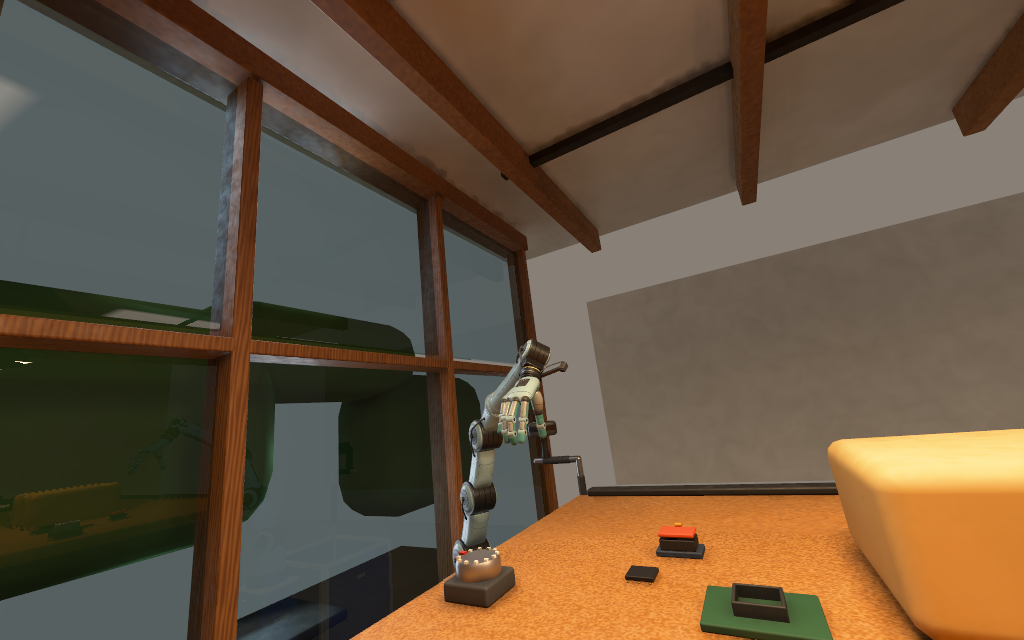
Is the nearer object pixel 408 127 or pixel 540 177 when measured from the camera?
pixel 408 127

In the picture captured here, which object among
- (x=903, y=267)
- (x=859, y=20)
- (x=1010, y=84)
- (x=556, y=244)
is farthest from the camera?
(x=903, y=267)

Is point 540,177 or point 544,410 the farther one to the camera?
point 544,410

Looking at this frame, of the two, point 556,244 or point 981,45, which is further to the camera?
point 556,244

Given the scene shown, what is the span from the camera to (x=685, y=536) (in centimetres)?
80.0

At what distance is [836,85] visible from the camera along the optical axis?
105.92 inches

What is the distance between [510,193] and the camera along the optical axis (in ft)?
11.580

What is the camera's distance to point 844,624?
52.0 centimetres

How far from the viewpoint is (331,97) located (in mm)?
2322

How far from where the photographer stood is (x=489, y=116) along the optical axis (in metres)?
2.530

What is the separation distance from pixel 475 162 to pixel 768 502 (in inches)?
110.08

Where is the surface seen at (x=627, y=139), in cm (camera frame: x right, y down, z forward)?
(88.0, -137.5, 299.2)

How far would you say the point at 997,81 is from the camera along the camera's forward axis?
257.2 cm

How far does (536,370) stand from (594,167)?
2664 mm

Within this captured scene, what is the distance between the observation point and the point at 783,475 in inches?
225.01

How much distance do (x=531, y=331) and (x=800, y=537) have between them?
121.97 inches

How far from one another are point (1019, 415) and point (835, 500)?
633.9 centimetres

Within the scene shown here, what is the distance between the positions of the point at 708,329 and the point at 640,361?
1.227 m

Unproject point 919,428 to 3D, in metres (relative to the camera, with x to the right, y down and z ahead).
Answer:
(5.275, 1.405, 5.083)

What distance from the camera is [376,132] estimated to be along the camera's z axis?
8.126ft

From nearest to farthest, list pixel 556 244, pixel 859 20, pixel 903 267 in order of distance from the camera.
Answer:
pixel 859 20 → pixel 556 244 → pixel 903 267

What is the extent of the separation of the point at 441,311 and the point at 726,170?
2.884 metres

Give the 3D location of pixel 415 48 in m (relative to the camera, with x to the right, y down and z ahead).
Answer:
(-0.477, -1.342, 1.940)
